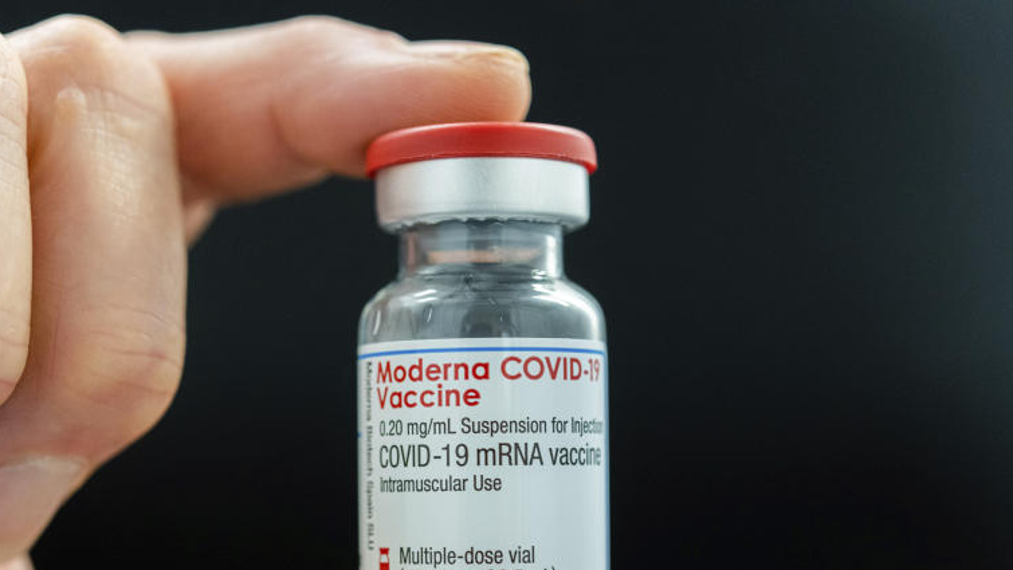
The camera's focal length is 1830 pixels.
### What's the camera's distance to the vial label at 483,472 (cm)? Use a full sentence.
The camera is separated from the vial label at 483,472 by 17.1 cm.

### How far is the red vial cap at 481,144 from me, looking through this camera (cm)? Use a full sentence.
Measured from the camera, the red vial cap at 481,144 is 17.6 cm away.

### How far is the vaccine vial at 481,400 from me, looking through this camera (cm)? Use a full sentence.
The photo places the vaccine vial at 481,400 at a depth of 17.1 cm.

